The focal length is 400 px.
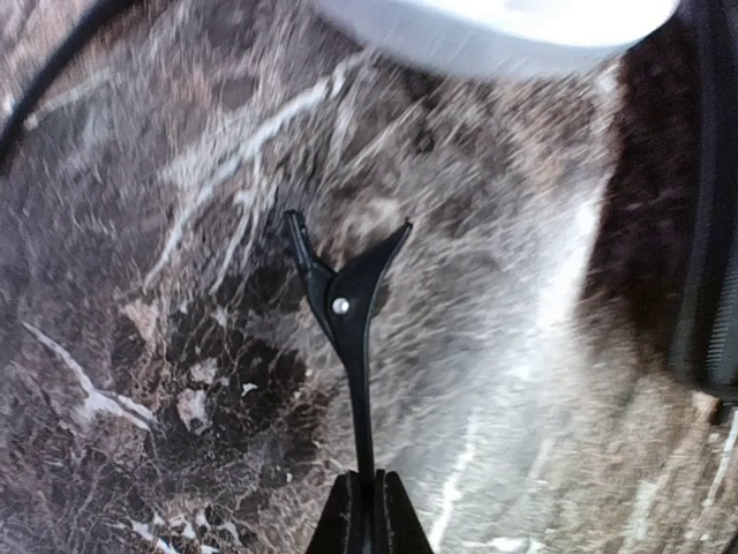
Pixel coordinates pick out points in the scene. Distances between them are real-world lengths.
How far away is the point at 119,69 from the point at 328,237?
10.9cm

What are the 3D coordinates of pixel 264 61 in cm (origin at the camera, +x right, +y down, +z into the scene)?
(-3.4, -7.7, 12.4)

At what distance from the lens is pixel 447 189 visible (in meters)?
0.127

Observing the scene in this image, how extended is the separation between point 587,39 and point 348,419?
5.00 inches

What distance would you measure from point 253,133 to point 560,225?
0.369ft

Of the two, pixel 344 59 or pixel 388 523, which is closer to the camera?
pixel 388 523

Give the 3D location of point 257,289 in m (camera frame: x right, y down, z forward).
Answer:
(-0.033, 0.003, 0.125)

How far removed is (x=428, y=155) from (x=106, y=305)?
12.5 centimetres

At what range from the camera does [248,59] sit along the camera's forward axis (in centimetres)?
12.3

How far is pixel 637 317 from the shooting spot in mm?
131

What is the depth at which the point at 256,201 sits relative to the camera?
4.90 inches

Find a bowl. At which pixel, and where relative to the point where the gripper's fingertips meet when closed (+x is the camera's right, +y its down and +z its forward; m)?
[496,29], offset (0.024, -0.102, -0.030)

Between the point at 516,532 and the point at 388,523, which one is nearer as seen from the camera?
the point at 388,523

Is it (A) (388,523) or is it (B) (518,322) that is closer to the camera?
(A) (388,523)

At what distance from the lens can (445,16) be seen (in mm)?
63

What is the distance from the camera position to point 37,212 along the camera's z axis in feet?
0.395

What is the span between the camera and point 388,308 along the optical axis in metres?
0.127

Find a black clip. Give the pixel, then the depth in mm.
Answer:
(344, 302), 77 mm

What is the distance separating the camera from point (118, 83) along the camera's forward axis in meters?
0.121
